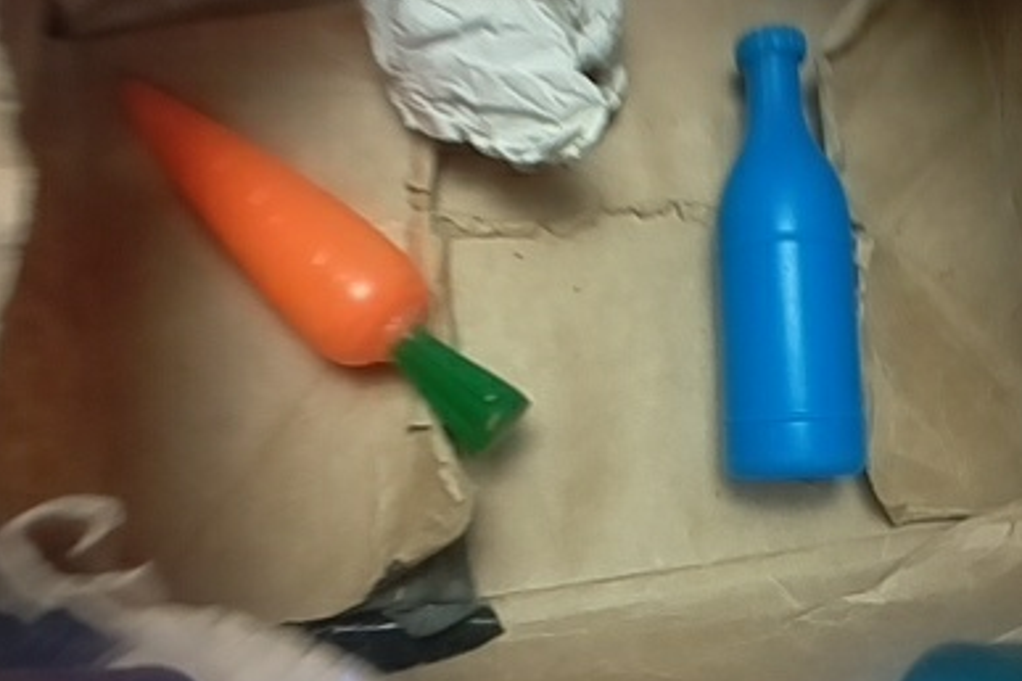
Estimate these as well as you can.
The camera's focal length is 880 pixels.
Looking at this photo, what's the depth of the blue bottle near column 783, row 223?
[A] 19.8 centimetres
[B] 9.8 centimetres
A
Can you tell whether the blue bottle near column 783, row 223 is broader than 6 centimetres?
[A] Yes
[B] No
B
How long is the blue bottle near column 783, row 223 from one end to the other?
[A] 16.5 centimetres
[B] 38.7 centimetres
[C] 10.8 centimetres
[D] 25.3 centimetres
C
